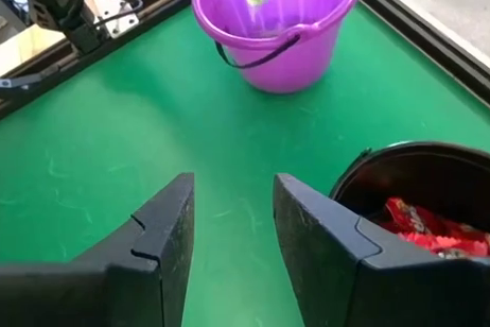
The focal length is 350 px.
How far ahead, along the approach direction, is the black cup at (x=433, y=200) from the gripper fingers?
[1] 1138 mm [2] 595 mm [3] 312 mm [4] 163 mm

4

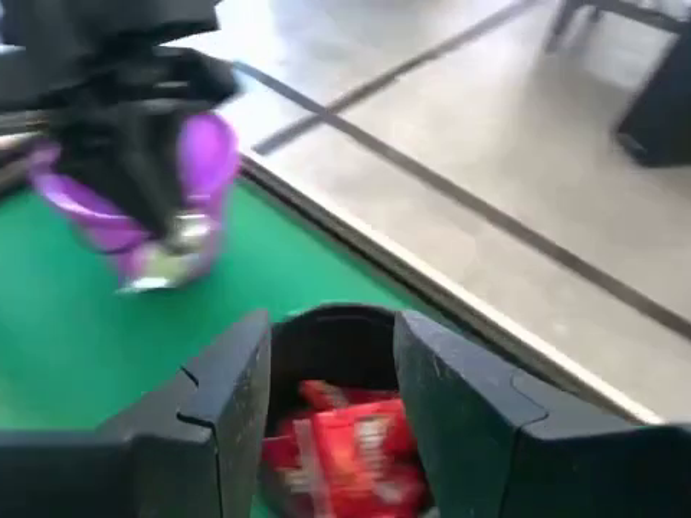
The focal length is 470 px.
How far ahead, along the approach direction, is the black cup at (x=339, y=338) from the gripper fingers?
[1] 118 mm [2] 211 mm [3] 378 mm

2

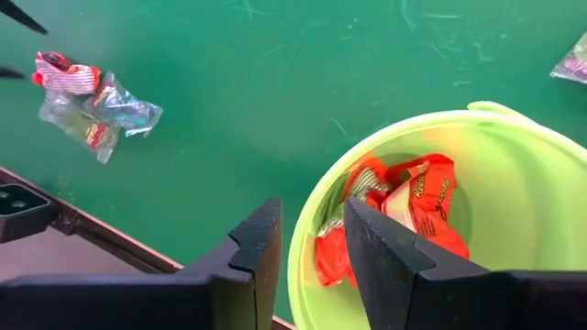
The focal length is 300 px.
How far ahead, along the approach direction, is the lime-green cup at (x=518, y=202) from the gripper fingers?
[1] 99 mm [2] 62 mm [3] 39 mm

2

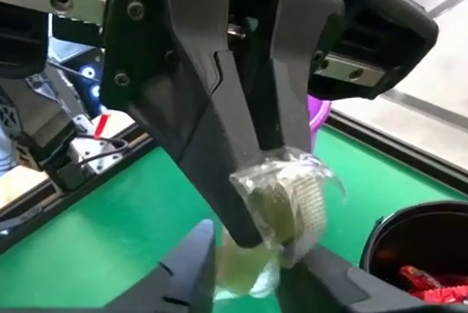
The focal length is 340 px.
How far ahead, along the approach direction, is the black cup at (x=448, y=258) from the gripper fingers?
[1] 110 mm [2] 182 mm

2

